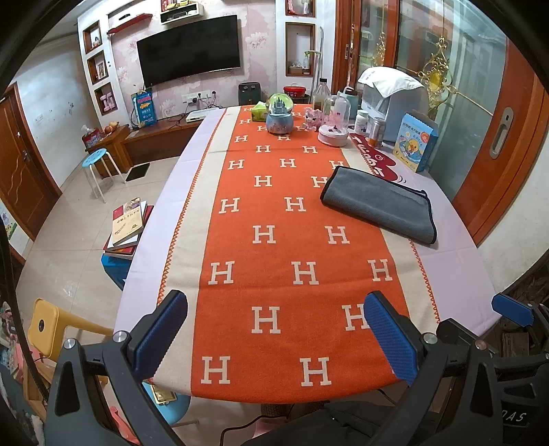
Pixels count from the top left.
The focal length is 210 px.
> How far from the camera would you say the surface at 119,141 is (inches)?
69.8
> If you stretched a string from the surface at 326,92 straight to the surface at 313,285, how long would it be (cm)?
75.2
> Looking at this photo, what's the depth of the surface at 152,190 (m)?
1.745
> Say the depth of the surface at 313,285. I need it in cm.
35.9
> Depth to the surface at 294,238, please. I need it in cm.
42.4
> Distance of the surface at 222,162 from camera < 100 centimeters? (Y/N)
Y
